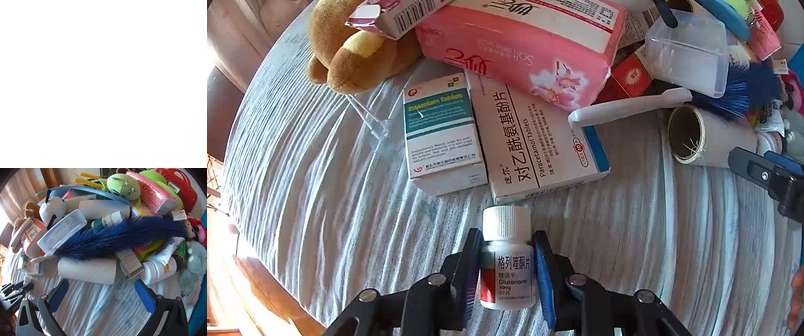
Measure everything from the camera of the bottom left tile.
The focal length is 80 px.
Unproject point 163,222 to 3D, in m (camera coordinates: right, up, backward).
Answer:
(0.114, 0.060, -0.105)

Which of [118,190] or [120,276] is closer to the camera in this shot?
[118,190]

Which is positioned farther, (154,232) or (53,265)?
(53,265)

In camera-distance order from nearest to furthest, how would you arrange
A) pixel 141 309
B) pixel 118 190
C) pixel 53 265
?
pixel 118 190
pixel 141 309
pixel 53 265

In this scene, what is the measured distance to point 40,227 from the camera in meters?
0.13

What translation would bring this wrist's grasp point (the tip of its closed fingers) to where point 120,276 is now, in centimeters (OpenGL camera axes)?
(3.6, -0.5, -1.9)

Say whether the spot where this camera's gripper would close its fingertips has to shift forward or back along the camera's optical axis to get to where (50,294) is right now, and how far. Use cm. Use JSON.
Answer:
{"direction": "back", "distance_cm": 6.2}

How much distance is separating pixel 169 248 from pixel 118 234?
101mm

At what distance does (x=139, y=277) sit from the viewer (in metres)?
0.14

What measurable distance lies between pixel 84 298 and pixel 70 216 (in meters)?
0.15

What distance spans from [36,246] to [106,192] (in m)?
0.17

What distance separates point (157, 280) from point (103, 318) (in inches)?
4.86

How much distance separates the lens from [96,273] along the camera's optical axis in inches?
4.77

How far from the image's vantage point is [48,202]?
104mm

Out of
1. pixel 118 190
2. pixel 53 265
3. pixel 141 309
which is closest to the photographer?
pixel 118 190

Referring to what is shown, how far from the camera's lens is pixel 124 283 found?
143 millimetres

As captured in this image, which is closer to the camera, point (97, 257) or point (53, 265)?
point (97, 257)

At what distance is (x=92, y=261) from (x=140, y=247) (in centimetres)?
9.1

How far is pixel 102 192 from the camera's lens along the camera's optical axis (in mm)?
97

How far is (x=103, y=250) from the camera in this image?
0.12m

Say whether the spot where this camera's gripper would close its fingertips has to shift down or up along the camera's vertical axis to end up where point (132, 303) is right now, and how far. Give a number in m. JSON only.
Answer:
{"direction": "down", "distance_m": 0.057}

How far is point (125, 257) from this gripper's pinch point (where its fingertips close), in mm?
53

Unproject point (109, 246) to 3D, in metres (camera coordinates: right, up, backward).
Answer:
(0.010, 0.013, -0.115)

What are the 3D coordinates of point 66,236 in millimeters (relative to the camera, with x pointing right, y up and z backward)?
(-55, 29, -112)

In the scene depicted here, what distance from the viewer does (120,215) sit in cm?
11.4

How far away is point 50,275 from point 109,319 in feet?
0.53

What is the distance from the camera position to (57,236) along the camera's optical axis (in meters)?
0.11
